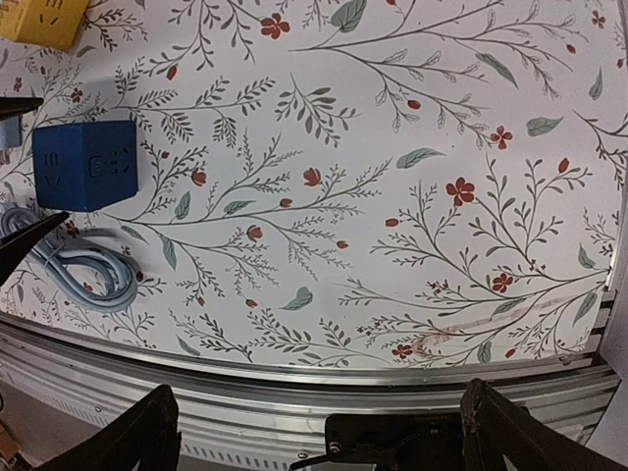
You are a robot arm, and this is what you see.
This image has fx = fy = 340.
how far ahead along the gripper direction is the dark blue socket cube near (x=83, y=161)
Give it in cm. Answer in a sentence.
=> The along-axis distance from the fingertips to the dark blue socket cube near (x=83, y=161) works out to 11.3 centimeters.
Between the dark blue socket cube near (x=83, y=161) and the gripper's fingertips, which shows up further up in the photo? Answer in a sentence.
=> In the photo, the dark blue socket cube near (x=83, y=161) appears further up.
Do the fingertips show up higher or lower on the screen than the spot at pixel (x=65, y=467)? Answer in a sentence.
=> In the shot, the fingertips appear higher than the spot at pixel (x=65, y=467).
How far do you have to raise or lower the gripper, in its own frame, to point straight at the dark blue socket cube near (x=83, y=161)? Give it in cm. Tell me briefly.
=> You'd move 5.6 centimeters up.
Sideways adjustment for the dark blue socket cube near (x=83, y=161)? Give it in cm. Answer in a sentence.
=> The left/right displacement of the dark blue socket cube near (x=83, y=161) relative to the tool tip is 14.5 centimeters left.
